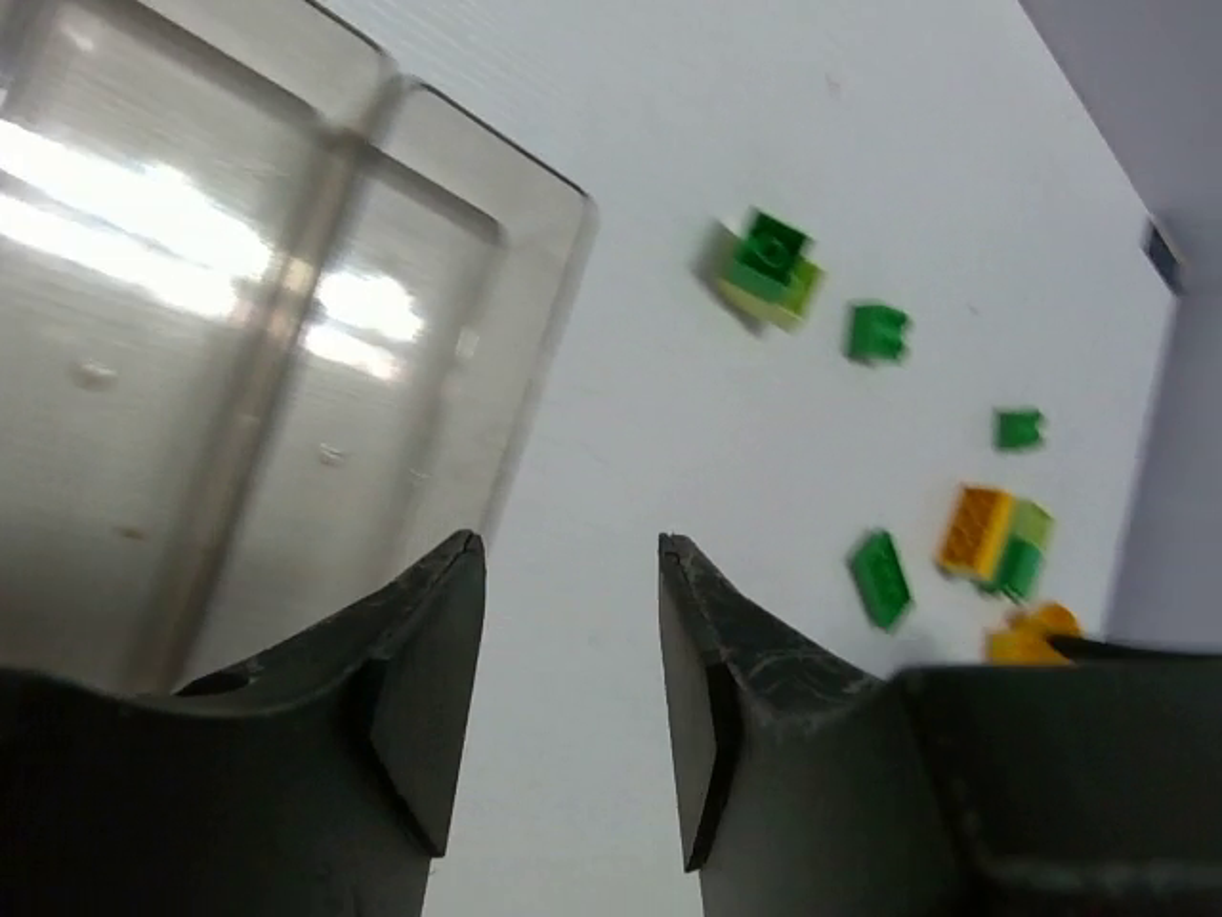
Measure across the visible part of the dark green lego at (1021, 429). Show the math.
True span ≈ 3.5 cm
Opposite edges: (993, 429), (1041, 429)
Span in the image = 1041 − 993 = 48 px
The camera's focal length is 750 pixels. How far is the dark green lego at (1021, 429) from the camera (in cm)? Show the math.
Depth = focal length × true span / span in the image = 750 × 3.5 / 48 = 54.7 cm
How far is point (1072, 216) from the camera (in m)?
0.613
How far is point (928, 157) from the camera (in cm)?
48.2
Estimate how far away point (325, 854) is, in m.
0.066
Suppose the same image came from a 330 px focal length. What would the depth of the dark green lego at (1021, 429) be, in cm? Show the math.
Depth = focal length × true span / span in the image = 330 × 3.5 / 48 = 24.1 cm
